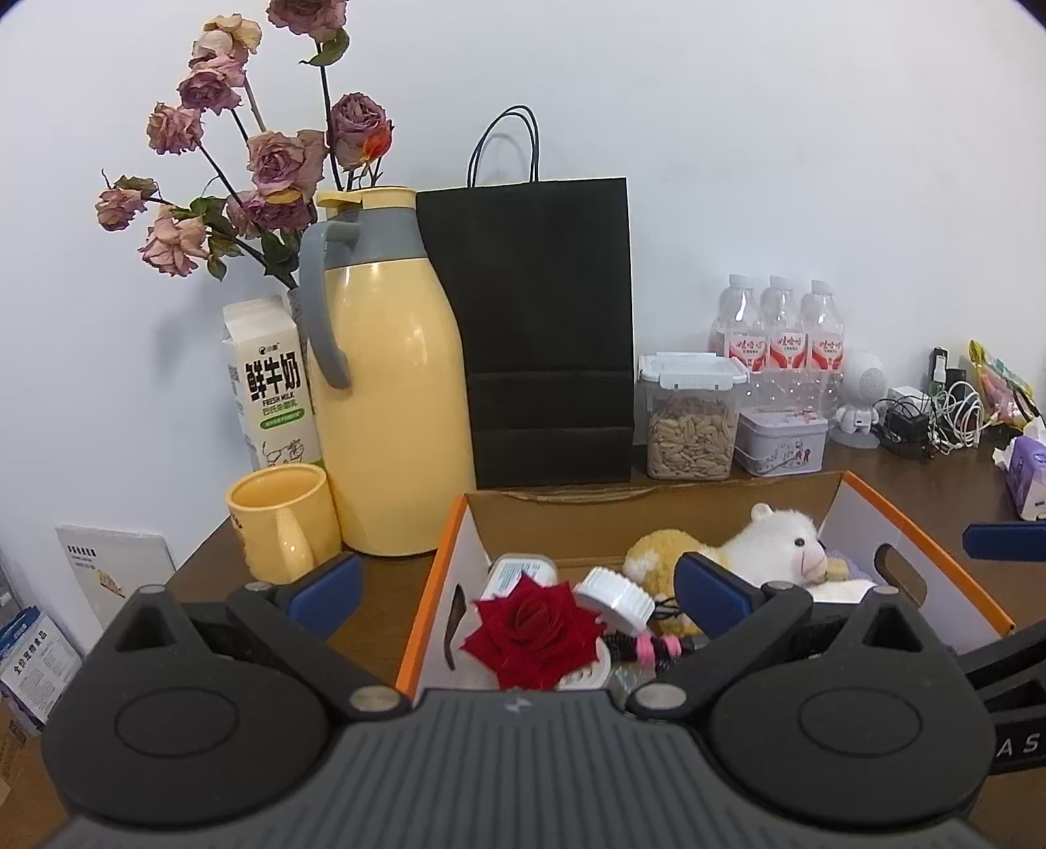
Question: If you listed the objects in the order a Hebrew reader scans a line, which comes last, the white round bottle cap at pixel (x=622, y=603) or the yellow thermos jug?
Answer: the yellow thermos jug

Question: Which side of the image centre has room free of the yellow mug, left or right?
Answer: right

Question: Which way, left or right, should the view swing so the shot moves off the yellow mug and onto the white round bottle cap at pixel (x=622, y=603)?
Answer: right

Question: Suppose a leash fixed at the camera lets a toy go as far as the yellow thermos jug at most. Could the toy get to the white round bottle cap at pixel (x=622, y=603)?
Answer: yes

